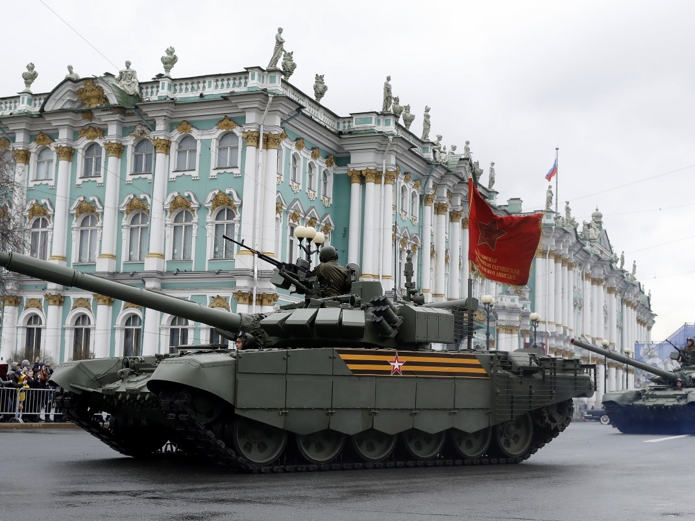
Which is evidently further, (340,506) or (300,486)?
(300,486)

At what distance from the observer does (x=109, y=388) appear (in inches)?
533

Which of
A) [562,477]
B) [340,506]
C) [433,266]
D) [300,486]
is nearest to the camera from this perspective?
[340,506]

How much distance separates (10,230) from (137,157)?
7.28 meters

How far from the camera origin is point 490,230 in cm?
2912

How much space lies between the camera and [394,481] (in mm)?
12483

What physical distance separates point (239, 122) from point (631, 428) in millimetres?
18686

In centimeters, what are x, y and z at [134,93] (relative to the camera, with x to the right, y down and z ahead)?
(-877, -685, 4285)

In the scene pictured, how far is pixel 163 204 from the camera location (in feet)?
137

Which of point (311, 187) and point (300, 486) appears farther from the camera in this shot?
point (311, 187)

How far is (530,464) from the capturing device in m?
16.3

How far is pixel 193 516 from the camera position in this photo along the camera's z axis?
858cm

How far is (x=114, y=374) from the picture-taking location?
1422 cm

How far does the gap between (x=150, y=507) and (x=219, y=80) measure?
110 feet

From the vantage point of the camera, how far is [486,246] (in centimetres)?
2915

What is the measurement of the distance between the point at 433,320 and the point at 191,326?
25910mm

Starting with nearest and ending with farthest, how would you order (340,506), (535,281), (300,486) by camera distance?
(340,506)
(300,486)
(535,281)

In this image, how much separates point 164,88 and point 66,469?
30839mm

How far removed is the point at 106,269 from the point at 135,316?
7.41 feet

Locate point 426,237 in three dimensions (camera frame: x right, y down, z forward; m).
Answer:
(3.84, -1.13, 50.39)

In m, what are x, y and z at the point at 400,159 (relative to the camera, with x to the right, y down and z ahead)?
(2.41, -4.55, 47.13)

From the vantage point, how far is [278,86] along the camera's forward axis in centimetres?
3996

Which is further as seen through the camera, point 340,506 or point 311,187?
point 311,187
